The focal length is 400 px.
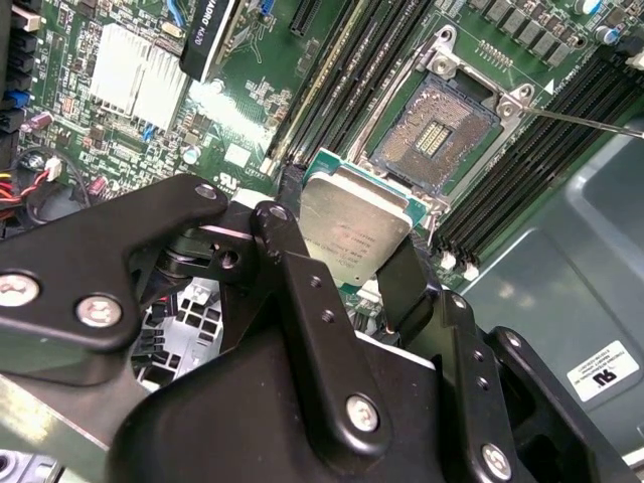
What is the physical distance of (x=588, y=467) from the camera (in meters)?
0.08

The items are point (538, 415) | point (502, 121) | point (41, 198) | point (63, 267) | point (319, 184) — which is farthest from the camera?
point (41, 198)

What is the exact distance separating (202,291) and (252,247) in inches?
9.22

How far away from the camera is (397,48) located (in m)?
0.21

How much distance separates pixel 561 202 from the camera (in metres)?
0.25

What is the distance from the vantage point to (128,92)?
21.5cm

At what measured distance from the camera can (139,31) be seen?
0.667 feet

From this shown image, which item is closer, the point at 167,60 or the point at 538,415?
the point at 538,415

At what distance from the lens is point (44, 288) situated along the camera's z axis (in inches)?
2.40

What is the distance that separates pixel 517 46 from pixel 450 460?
20.8 centimetres

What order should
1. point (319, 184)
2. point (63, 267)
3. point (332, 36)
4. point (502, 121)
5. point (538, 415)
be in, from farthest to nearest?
point (502, 121), point (332, 36), point (319, 184), point (538, 415), point (63, 267)

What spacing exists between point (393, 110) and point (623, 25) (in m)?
0.12

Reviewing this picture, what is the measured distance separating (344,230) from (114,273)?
10.0 centimetres

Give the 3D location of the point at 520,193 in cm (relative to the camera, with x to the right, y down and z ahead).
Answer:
(12.7, -2.8, 25.1)

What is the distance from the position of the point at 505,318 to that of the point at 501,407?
183mm

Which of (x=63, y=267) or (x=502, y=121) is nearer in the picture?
(x=63, y=267)

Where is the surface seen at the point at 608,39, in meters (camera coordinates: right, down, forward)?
(0.143, -0.099, 0.196)

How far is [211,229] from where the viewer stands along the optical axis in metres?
0.10

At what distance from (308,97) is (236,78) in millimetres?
40

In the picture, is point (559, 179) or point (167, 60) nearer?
point (167, 60)

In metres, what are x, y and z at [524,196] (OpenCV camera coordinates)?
(0.130, -0.027, 0.252)

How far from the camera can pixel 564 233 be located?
0.24 metres

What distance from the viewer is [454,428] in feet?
0.25
